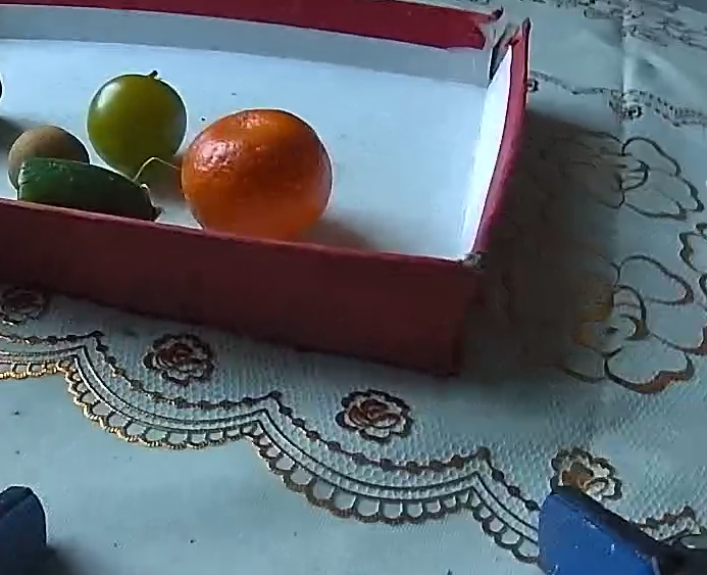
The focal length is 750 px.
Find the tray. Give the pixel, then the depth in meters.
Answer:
[198, 255], 0.183 meters

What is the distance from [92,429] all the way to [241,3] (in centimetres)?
23.5

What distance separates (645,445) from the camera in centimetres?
18.1

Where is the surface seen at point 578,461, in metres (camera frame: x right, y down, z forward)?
(0.055, 0.041, 0.176)

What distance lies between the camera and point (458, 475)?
0.558 ft

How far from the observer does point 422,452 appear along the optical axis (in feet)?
0.573

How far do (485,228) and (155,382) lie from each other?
0.091 metres

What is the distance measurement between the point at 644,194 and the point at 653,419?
12.2 cm

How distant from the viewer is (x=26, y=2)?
13.88 inches

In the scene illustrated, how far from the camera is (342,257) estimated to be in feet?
0.579

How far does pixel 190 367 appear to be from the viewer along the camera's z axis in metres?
0.192

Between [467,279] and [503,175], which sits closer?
[467,279]

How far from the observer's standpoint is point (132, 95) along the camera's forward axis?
9.69 inches

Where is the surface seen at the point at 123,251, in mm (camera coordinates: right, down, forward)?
(-58, -9, 187)

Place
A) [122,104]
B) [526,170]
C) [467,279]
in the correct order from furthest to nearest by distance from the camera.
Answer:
[526,170] > [122,104] > [467,279]

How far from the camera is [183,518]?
155mm

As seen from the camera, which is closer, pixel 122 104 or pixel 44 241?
pixel 44 241

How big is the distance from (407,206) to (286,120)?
0.056m
